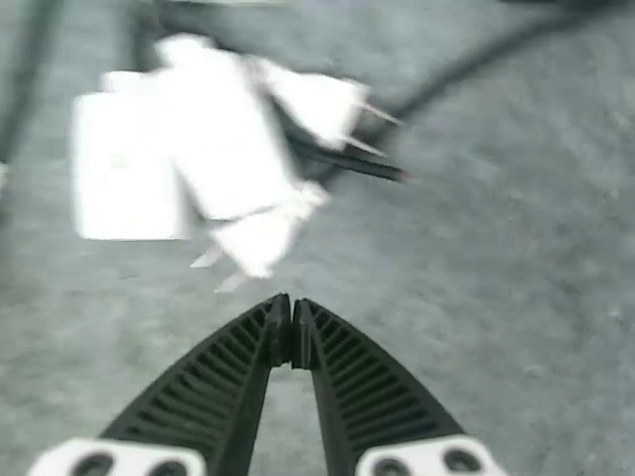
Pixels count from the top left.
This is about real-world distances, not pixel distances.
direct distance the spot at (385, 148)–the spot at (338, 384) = 98 millimeters
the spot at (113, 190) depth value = 150 millimeters
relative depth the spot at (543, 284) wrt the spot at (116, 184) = 26 millimeters
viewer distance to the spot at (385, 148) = 167 millimeters
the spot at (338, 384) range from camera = 97 millimeters
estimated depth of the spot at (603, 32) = 160 millimeters
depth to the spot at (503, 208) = 171 millimeters
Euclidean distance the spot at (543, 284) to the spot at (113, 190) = 161 millimeters
